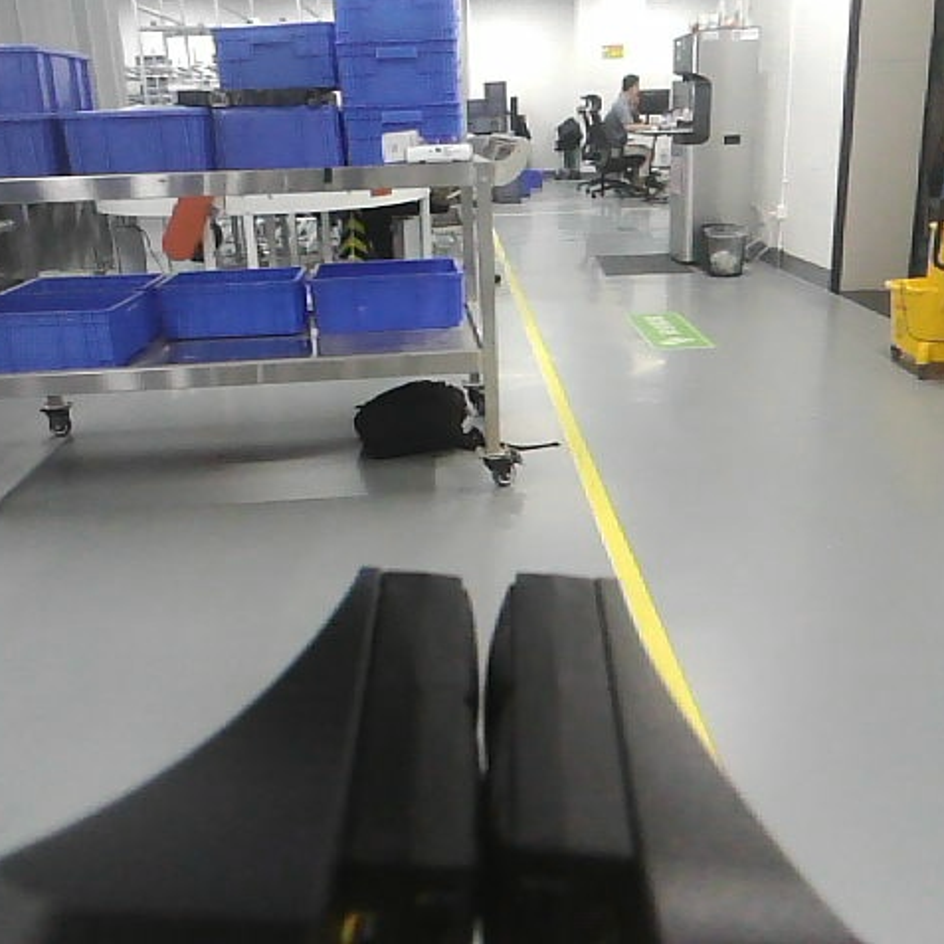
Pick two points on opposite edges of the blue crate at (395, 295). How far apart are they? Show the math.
True size ≈ 42.1 cm
Edge pixels: (314, 299), (464, 292)
Size in the image = √((464 − 314)² + (299 − 292)²) = 150 px
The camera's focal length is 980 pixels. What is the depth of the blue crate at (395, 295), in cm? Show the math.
Distance from the camera = focal length × true size / size in the image = 980 × 42.1 / 150 = 275.1 cm
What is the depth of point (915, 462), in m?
2.657
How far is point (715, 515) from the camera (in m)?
2.366
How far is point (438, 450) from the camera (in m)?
2.826
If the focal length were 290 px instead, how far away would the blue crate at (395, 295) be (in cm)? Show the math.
Distance from the camera = focal length × true size / size in the image = 290 × 42.1 / 150 = 81.4 cm
